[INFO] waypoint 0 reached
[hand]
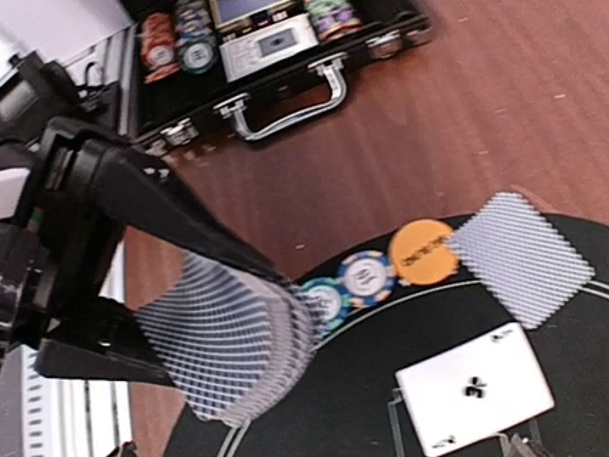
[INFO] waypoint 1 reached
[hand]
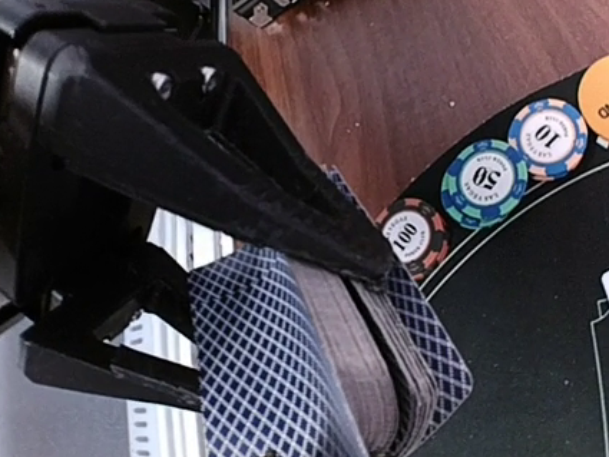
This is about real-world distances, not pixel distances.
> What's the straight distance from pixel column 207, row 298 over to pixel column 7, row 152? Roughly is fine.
Just about 7 centimeters.
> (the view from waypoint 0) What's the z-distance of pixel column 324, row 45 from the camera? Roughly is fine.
Around 41 centimeters.
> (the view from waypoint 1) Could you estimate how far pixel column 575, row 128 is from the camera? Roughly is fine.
Close to 20 centimeters.
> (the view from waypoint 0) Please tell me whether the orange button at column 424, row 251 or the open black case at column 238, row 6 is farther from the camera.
It's the open black case.
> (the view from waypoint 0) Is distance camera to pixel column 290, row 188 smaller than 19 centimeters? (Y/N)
N
